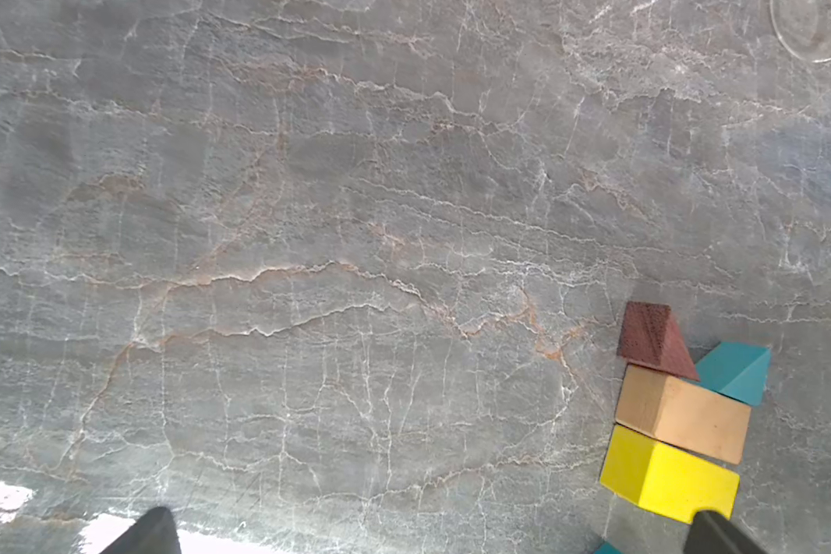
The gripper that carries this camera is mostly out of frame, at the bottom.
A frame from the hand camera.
The straight-line distance between the gripper tips and the teal triangle at 732,368 is 24.2 cm.
Relative to the gripper, the yellow cube at 664,478 is on the right.
The distance separating the maroon triangle at 654,346 from the fingertips is 19.2 cm.
